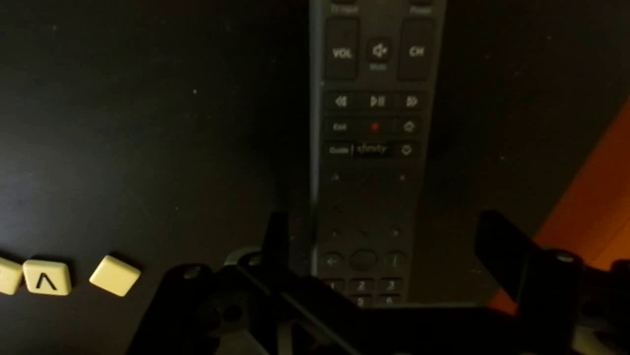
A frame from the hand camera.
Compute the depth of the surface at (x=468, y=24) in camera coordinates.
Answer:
140 mm
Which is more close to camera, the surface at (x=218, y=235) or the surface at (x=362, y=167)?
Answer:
the surface at (x=362, y=167)
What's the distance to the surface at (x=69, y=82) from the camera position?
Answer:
142 mm
